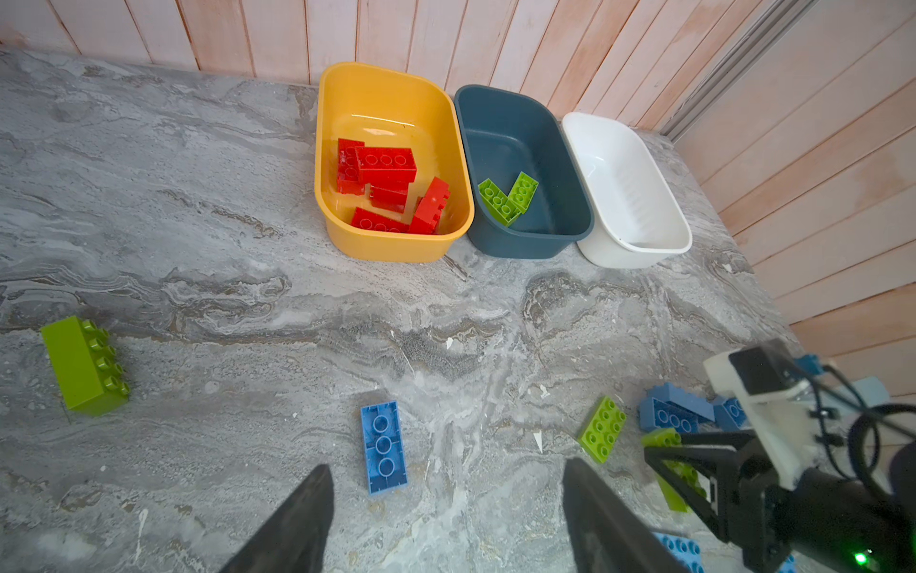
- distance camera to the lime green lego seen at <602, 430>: 34.3 cm
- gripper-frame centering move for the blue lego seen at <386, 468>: 5.3 cm to the left and 15.5 cm down
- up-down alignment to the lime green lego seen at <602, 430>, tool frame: 19.0 cm down
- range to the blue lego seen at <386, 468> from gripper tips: 20.0 cm
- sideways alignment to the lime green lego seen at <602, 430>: 16.3 cm to the right
